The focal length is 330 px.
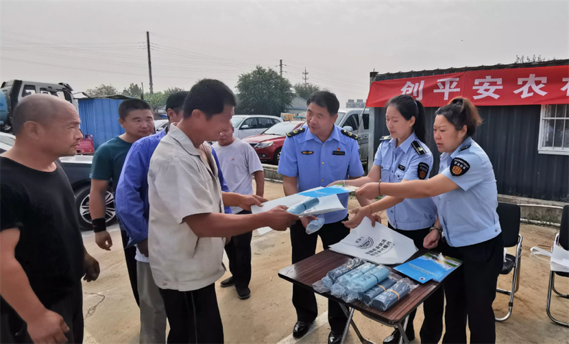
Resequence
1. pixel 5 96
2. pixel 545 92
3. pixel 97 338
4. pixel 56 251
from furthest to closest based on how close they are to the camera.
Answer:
pixel 5 96, pixel 545 92, pixel 97 338, pixel 56 251

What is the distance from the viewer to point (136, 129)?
97.5 inches

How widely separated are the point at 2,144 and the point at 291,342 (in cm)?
342

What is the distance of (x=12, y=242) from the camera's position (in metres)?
1.14

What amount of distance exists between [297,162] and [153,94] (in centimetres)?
3316

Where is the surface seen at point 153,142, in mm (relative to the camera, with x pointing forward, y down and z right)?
(2053, -185, -810)

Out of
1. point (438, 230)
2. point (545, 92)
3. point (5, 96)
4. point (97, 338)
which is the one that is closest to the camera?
point (438, 230)

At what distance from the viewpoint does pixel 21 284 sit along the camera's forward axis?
3.65 feet

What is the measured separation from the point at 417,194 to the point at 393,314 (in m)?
0.67

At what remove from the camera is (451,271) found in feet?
5.49

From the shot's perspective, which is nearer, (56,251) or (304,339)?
(56,251)

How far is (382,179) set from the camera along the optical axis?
2.40 metres

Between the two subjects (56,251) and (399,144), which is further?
(399,144)

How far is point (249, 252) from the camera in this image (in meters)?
3.04

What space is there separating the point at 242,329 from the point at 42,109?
6.44ft

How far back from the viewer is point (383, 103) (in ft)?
23.2

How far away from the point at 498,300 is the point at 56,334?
3234 mm

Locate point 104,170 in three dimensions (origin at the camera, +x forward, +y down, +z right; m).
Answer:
(2.34, -0.01, -1.27)

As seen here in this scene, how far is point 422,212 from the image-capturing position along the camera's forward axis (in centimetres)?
211

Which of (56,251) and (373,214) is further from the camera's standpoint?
(373,214)

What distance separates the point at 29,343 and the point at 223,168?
2046 millimetres

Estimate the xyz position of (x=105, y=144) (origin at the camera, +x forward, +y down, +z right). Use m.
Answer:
(2.40, -0.20, -1.30)

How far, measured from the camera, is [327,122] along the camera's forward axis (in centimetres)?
239
